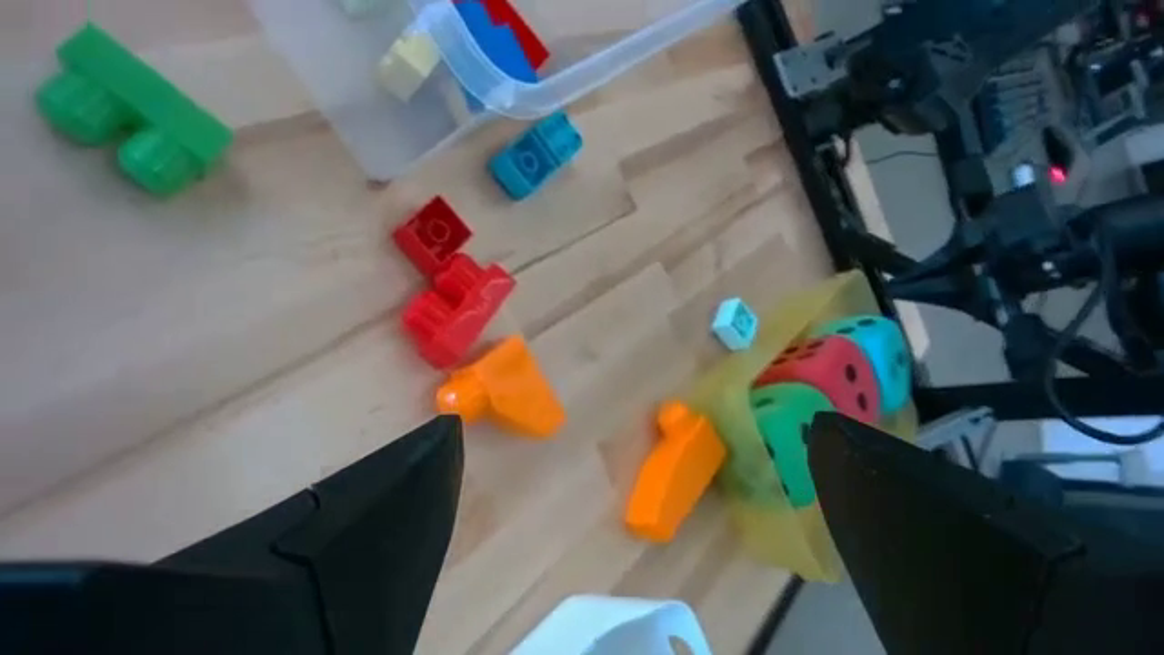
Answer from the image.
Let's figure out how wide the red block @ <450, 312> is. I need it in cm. Looks like 3.9 centimetres.
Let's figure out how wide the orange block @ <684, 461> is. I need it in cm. Looks like 4.9 centimetres.
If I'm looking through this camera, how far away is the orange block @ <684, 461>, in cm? It's roughly 43.0 centimetres from the lens.
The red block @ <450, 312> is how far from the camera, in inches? Approximately 13.1 inches.
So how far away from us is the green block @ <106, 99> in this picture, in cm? 24.4 centimetres, roughly.
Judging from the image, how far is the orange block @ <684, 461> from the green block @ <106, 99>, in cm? Around 38.1 centimetres, point to point.
